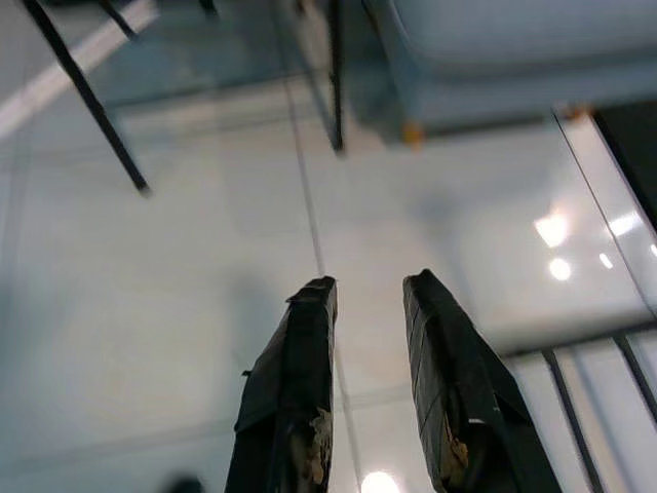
**Question:** i need the depth for the spot at pixel <485, 23>
(Unit: mm) Digits only.
**Answer:** 513

**Question:** Does the gap between the lens and the spot at pixel <253, 178> exceed 400 millimetres?
**Answer:** yes

**Question:** Say the depth of the spot at pixel <211, 169>. (Unit: mm) Digits only.
**Answer:** 831

